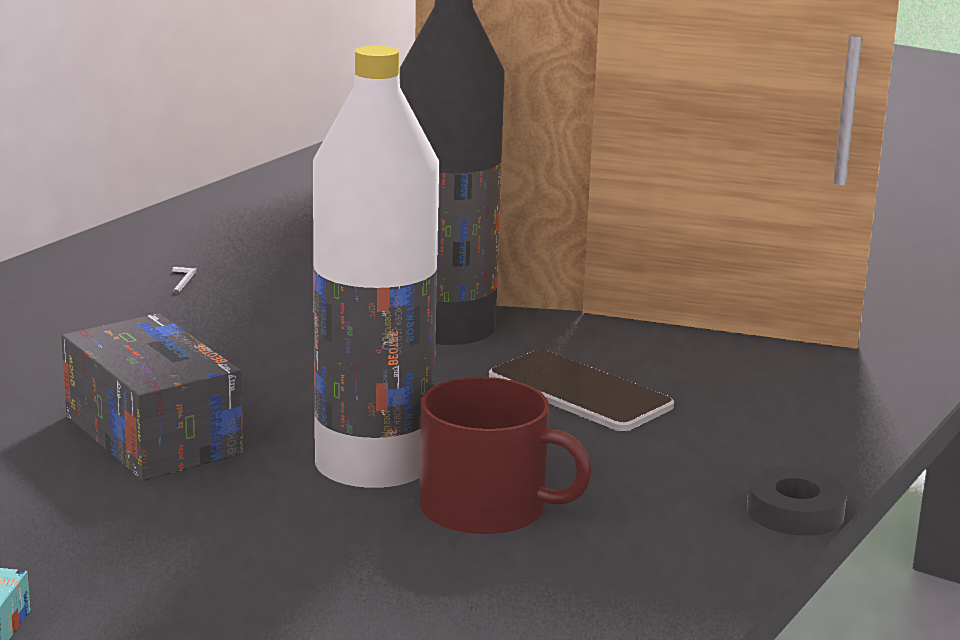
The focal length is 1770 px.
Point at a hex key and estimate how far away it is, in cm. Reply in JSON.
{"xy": [186, 279], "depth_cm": 164.8}
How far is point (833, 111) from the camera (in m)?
1.477
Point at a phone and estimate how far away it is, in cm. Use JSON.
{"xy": [586, 390], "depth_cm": 143.3}
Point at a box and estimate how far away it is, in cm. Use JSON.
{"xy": [153, 395], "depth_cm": 126.4}
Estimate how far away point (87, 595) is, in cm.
113.5
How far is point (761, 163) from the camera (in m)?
1.510
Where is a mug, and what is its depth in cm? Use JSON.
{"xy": [490, 461], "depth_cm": 120.4}
